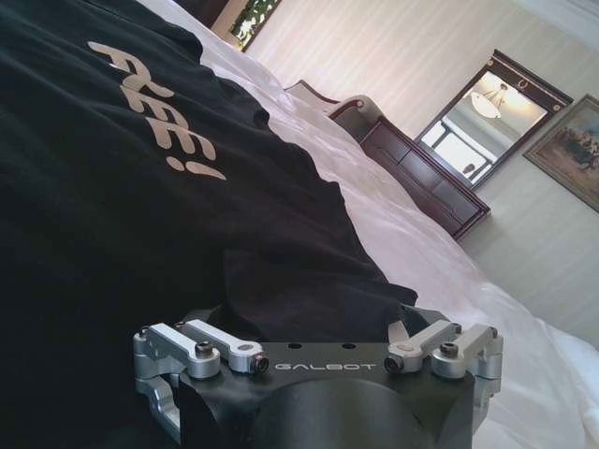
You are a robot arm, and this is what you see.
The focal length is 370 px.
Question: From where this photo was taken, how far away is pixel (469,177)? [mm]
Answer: 3123 millimetres

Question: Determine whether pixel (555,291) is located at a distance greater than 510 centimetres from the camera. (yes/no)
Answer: no

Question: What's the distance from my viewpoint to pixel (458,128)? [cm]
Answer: 317.9 centimetres

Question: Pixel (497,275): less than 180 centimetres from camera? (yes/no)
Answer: no

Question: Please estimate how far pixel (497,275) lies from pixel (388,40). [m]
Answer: 2.403 metres

